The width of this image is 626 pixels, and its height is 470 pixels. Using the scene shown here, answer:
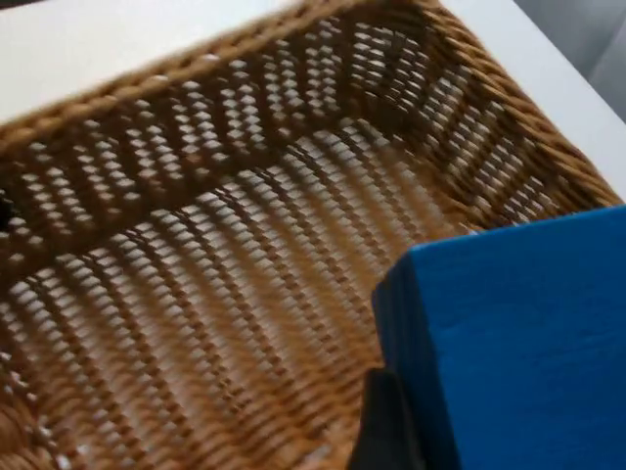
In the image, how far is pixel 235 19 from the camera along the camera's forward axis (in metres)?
0.562

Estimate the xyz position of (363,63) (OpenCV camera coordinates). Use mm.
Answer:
(36, -132, 420)

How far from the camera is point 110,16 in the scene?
1.793ft

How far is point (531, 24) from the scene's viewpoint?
60.6cm

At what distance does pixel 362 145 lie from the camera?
45.7 centimetres

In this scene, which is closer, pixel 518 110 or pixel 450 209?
pixel 518 110

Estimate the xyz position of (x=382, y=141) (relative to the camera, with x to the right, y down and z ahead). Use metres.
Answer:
(0.054, -0.085, 0.459)

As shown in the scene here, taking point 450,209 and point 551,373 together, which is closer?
point 551,373

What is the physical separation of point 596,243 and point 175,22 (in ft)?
1.737

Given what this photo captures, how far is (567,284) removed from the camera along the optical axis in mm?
95

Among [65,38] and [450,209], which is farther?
[65,38]

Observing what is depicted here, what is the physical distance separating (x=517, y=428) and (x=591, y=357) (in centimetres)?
1.6

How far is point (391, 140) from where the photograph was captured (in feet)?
1.500

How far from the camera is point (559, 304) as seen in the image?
0.094 metres

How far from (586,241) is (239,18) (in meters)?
0.527

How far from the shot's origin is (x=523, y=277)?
3.75 inches
